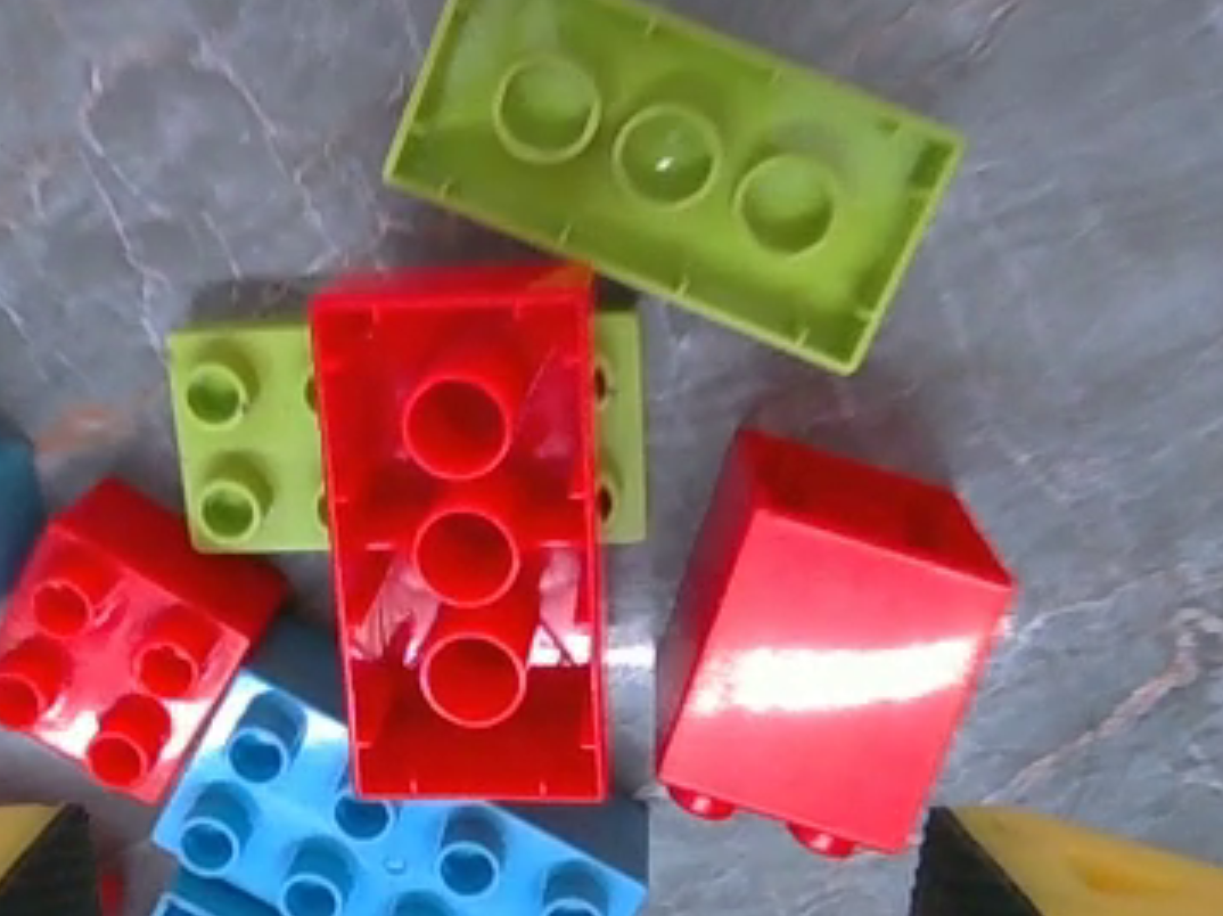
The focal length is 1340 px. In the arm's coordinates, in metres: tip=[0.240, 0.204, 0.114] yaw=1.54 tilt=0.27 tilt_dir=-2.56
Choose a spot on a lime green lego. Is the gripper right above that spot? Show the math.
Lime green lego: pixel (739, 186)
Going straight down, the gripper lands at: (591, 538)
Error right in the image: about 0.016 m
Error up in the image: about 0.040 m
Image right, in the arm's axes = (cos(yaw), sin(yaw)) = (cos(1.54), sin(1.54)) = (0.031, 1.000)
Image up, in the arm's axes = (-sin(yaw), cos(yaw)) = (-1.000, 0.031)
Move = error right * image right + error up * image up = 0.016 * (0.031, 1.000) + 0.040 * (-1.000, 0.031) = (-0.040, 0.017) m
New position = tip + move = (0.240, 0.204) + (-0.040, 0.017) = (0.200, 0.221) m
Distance to move = sqrt((-0.040)^2 + 0.017^2) = 0.043 m
Lined up (within 0.02 m)? 0.043 >= 0.02, so no
